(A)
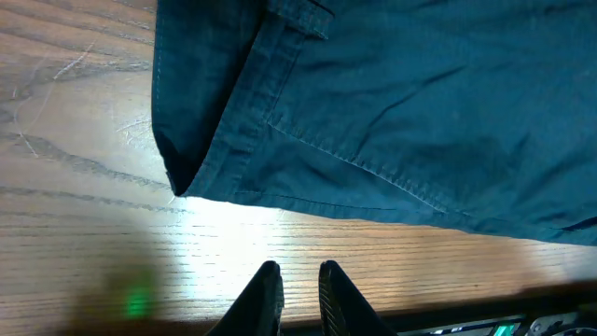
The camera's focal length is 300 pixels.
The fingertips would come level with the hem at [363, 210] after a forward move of 0.11 metres.
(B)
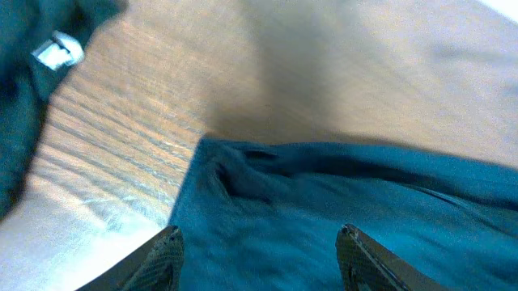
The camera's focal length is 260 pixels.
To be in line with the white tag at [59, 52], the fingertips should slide 0.14 metres left.
